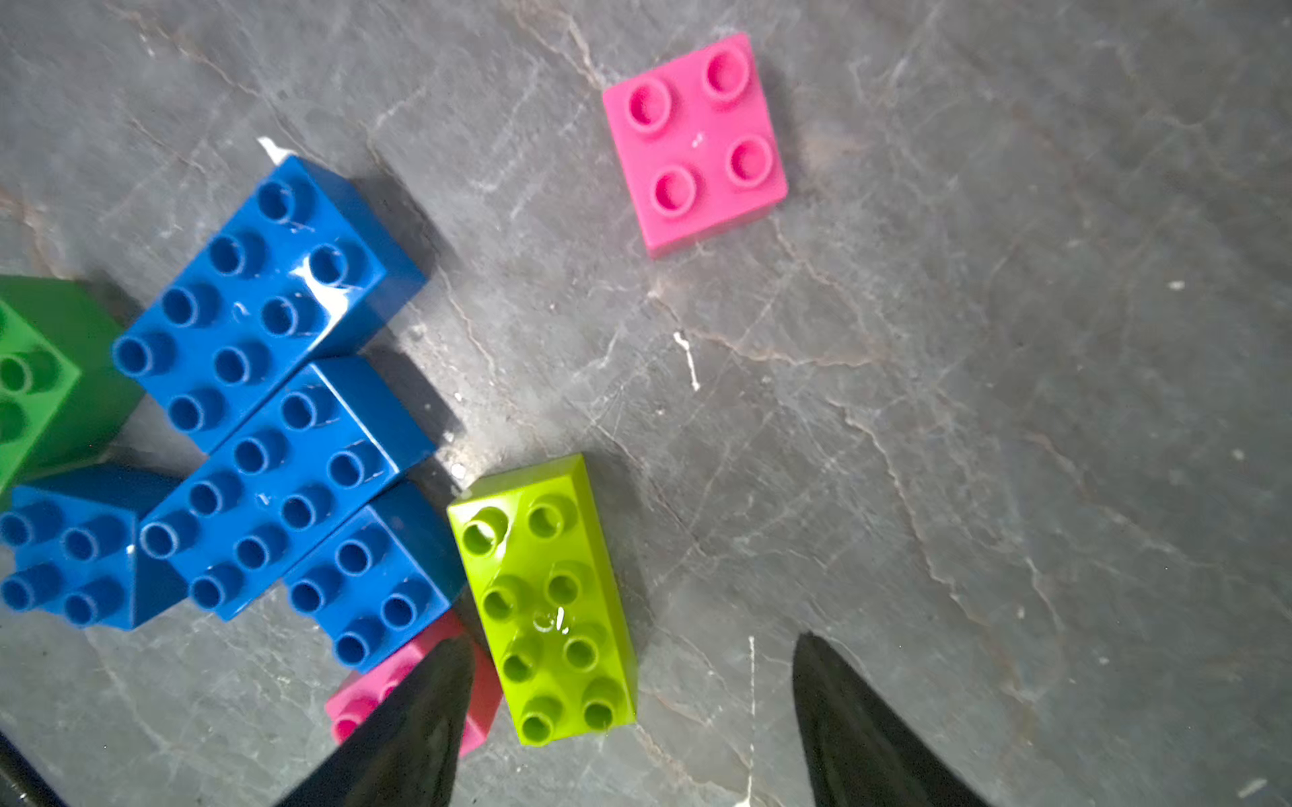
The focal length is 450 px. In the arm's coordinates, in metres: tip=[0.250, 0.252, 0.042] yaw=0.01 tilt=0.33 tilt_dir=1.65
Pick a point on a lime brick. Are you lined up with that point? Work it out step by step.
Lime brick: pixel (552, 601)
Going straight down, the gripper lands at: (641, 574)
Offset right in the image: about -0.021 m
Offset up in the image: about 0.005 m (measured in the arm's xy plane; from this camera angle, the point appears below the landing spot)
Image right, in the arm's axes = (cos(yaw), sin(yaw)) = (cos(0.01), sin(0.01)) = (1.000, 0.010)
Image up, in the arm's axes = (-sin(yaw), cos(yaw)) = (-0.010, 1.000)
Move = offset right * image right + offset up * image up = -0.021 * (1.000, 0.010) + 0.005 * (-0.010, 1.000) = (-0.021, 0.005) m
Target = tip + move = (0.250, 0.252) + (-0.021, 0.005) = (0.229, 0.257) m
Length of the move = sqrt((-0.021)^2 + 0.005^2) = 0.022 m
Lined up (within 0.02 m)? 0.022 >= 0.02, so no
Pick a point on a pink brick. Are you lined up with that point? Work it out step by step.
Pink brick: pixel (696, 140)
Going straight down, the gripper lands at: (641, 574)
Offset right in the image: about 0.011 m
Offset up in the image: about 0.102 m
Image right, in the arm's axes = (cos(yaw), sin(yaw)) = (cos(0.01), sin(0.01)) = (1.000, 0.010)
Image up, in the arm's axes = (-sin(yaw), cos(yaw)) = (-0.010, 1.000)
Move = offset right * image right + offset up * image up = 0.011 * (1.000, 0.010) + 0.102 * (-0.010, 1.000) = (0.010, 0.102) m
Target = tip + move = (0.250, 0.252) + (0.010, 0.102) = (0.260, 0.354) m
Length of the move = sqrt(0.010^2 + 0.102^2) = 0.102 m
Lined up (within 0.02 m)? 0.102 >= 0.02, so no
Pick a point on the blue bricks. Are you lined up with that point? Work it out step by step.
Blue bricks: pixel (281, 301)
Going straight down, the gripper lands at: (641, 574)
Offset right in the image: about -0.079 m
Offset up in the image: about 0.070 m
Image right, in the arm's axes = (cos(yaw), sin(yaw)) = (cos(0.01), sin(0.01)) = (1.000, 0.010)
Image up, in the arm's axes = (-sin(yaw), cos(yaw)) = (-0.010, 1.000)
Move = offset right * image right + offset up * image up = -0.079 * (1.000, 0.010) + 0.070 * (-0.010, 1.000) = (-0.080, 0.069) m
Target = tip + move = (0.250, 0.252) + (-0.080, 0.069) = (0.170, 0.321) m
Length of the move = sqrt((-0.080)^2 + 0.069^2) = 0.106 m
Lined up (within 0.02 m)? 0.106 >= 0.02, so no
